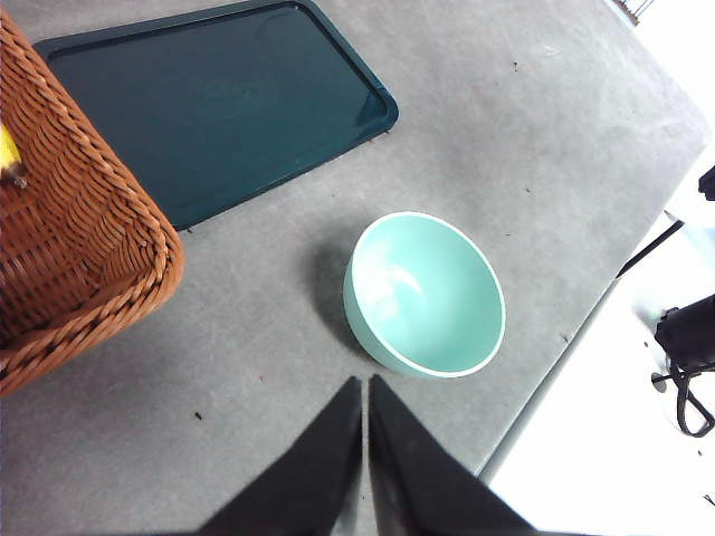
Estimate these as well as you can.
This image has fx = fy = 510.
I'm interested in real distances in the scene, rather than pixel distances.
Question: What's the straight distance from point [73, 49] over to point [697, 336]?
Answer: They're about 579 mm apart.

Question: i need the depth for point [492, 130]
Answer: Roughly 550 mm.

Question: what depth is point [682, 450] at
Answer: I'd estimate 462 mm.

